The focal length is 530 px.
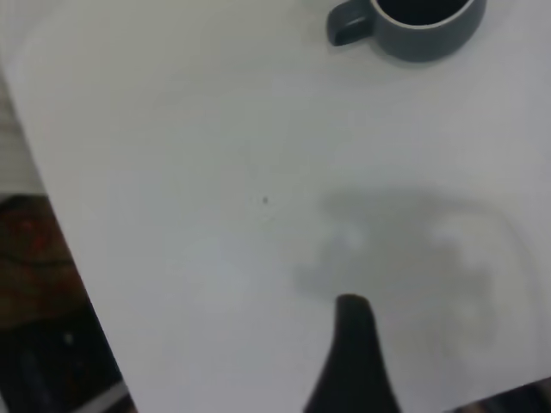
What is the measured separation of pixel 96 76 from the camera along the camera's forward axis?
56.2 cm

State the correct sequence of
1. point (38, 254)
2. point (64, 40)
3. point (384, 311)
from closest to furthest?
point (384, 311) < point (64, 40) < point (38, 254)

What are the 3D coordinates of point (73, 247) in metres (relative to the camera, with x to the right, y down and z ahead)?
(-0.226, 0.038, 0.578)

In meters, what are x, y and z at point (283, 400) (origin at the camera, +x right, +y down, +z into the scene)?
(0.002, 0.183, 0.516)

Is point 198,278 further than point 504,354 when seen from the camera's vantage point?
Yes

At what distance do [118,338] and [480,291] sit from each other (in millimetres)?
369

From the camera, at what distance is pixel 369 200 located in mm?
482

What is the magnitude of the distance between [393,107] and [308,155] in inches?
3.45

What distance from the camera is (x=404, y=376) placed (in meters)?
0.480

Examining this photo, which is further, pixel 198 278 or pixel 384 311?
pixel 198 278

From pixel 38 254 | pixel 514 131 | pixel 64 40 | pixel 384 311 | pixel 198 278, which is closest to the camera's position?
pixel 514 131

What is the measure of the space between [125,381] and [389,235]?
0.322m

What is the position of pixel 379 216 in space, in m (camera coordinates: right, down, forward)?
(0.089, 0.003, 0.480)

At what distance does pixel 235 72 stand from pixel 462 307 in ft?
0.997

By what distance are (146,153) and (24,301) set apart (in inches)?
58.05

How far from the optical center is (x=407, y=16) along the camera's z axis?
39.6 centimetres

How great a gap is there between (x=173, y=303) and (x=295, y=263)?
0.139 metres

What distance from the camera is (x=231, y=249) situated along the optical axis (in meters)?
0.524

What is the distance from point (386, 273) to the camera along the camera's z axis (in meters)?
0.480

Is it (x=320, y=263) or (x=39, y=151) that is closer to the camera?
(x=320, y=263)

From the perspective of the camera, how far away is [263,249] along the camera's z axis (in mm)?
514

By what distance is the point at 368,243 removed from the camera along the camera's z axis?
1.587 feet

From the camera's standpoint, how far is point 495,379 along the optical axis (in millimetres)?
458
